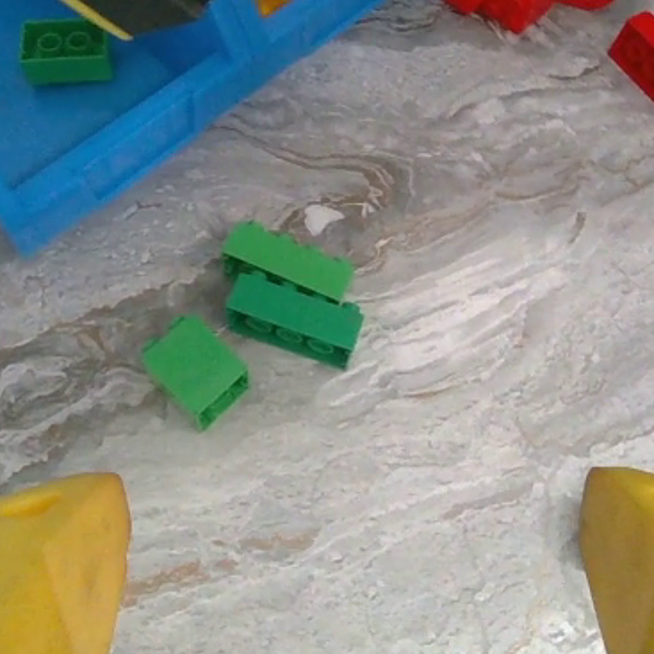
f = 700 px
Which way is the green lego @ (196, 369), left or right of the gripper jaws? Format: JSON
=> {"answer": "left"}
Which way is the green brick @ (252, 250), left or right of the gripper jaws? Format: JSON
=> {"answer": "left"}
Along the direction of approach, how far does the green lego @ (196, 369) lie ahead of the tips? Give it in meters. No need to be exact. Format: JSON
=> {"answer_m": 0.19}
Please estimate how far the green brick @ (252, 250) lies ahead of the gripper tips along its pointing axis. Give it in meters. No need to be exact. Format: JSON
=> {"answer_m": 0.24}
